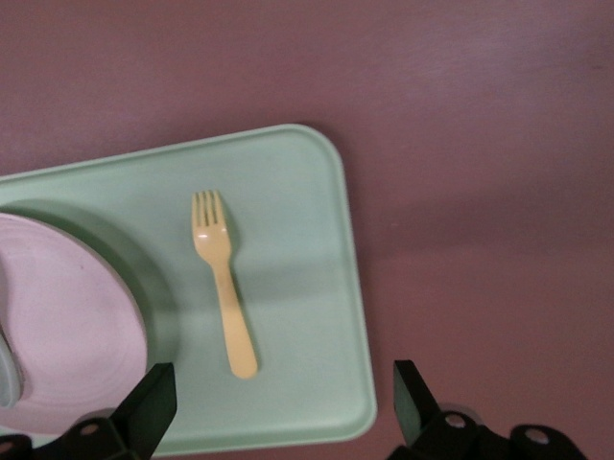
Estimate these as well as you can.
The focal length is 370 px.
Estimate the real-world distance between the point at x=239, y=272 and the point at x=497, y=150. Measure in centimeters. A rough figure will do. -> 20 cm
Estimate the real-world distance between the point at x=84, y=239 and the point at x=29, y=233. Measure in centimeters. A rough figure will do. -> 4 cm
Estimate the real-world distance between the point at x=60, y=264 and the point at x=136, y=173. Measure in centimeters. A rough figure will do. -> 10 cm
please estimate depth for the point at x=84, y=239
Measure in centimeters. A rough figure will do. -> 28 cm
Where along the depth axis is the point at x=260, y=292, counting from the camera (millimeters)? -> 287 mm
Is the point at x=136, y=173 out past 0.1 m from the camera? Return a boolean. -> true
